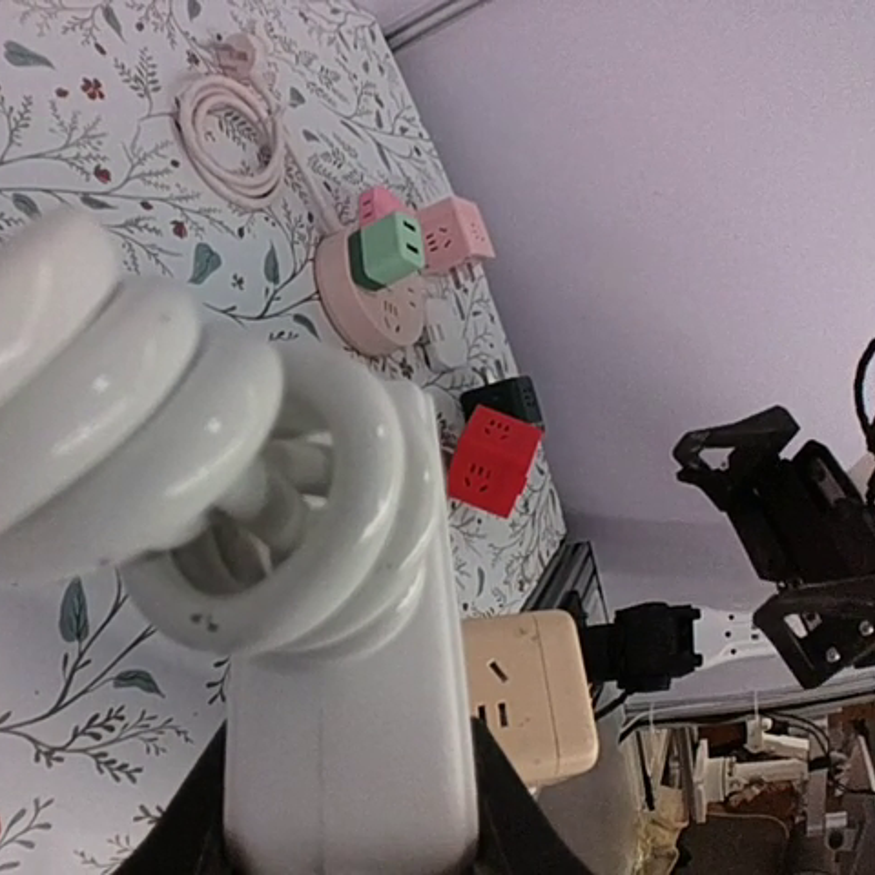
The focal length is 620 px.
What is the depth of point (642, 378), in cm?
68.6
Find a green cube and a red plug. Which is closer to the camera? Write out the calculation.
Green cube: at (389, 245), depth ≈ 39.0 cm
Red plug: at (494, 454), depth ≈ 46.5 cm
Compare the depths: 39.0 < 46.5
Answer: green cube
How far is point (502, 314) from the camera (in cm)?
76.5
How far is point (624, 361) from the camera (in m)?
0.694
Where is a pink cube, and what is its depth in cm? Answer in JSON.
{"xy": [454, 232], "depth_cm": 53.5}
